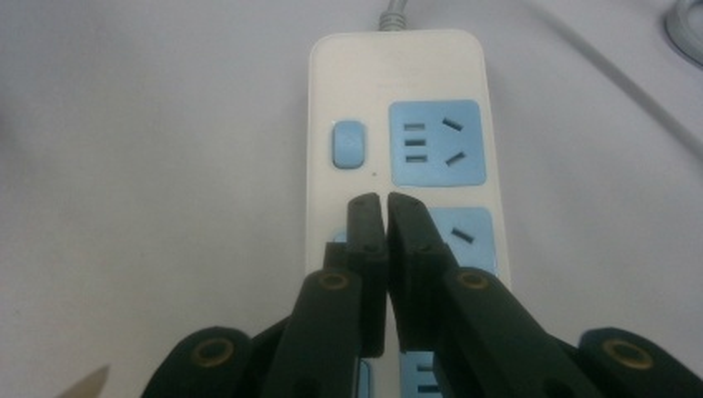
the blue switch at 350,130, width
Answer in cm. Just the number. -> 1.2
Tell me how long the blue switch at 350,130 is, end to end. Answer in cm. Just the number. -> 1.8
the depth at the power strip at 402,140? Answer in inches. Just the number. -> 5.3
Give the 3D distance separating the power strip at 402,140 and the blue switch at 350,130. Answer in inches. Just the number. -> 0.8
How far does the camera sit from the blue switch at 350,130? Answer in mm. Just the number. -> 135
